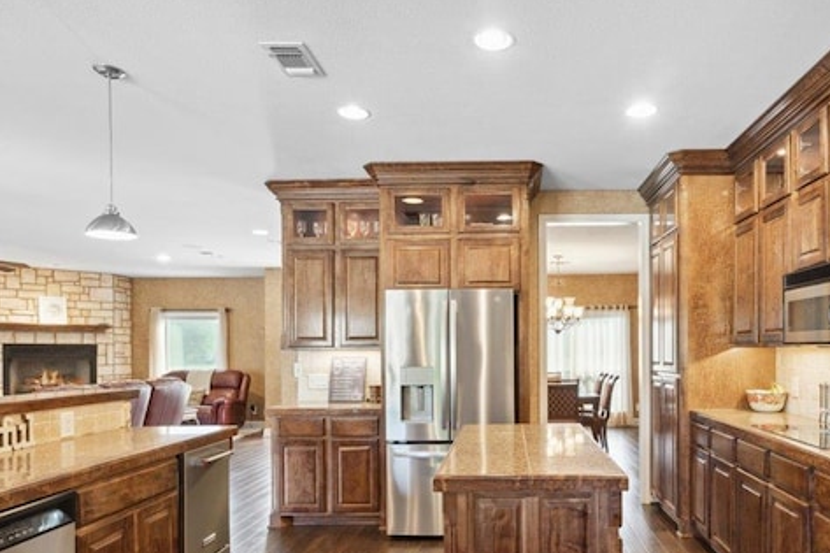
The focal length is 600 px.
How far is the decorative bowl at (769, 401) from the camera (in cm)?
392.4
